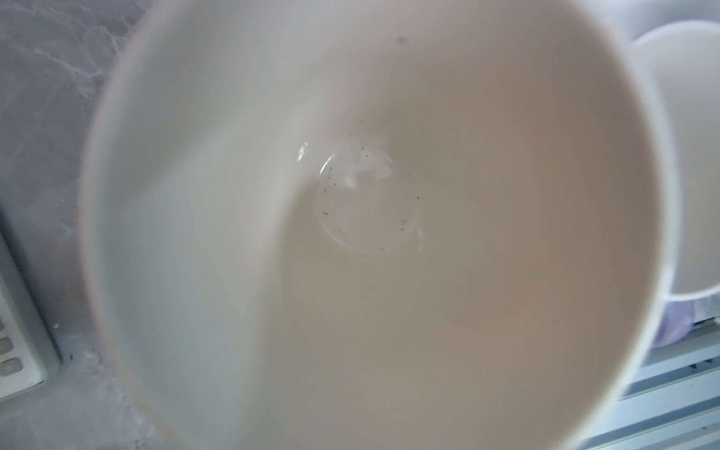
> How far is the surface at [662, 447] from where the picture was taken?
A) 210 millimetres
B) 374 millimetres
A
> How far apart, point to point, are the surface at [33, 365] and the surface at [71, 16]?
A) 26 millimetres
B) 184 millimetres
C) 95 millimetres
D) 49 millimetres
B
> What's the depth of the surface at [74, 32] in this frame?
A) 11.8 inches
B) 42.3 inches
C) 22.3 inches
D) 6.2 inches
D
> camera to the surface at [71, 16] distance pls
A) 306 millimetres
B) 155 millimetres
B
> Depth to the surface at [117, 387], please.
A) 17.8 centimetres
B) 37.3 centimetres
A
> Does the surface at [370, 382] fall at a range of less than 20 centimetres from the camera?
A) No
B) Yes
B
